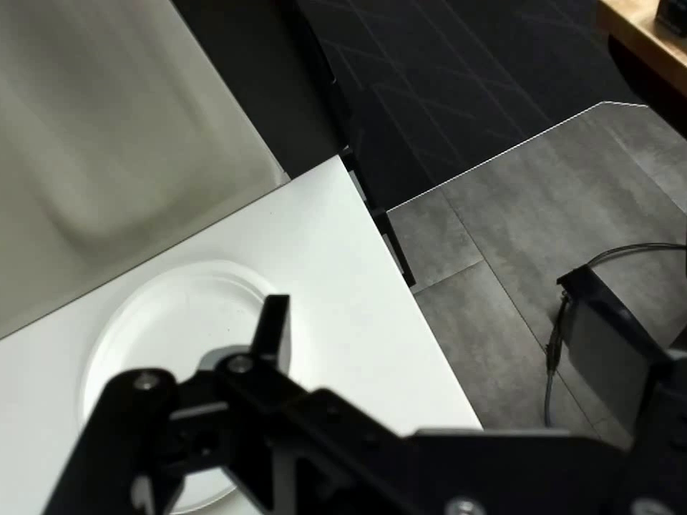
As far as I can tell, the spot at x=585, y=159 is 1.44 meters from the camera.
The spot at x=371, y=80 lies at roughly 1.82 meters from the camera.
In this image, the depth of the spot at x=633, y=168 is roughly 1.38 meters.
Looking through the camera, the spot at x=673, y=459 is about 0.08 meters away.
Looking through the camera, the spot at x=449, y=224 is about 1.47 meters away.
The spot at x=550, y=486 appears at a camera distance of 0.08 meters.
The spot at x=673, y=459 and the spot at x=449, y=224 sit about 1.41 meters from each other.
The distance between the lens and the spot at x=159, y=33 is 0.37 meters.
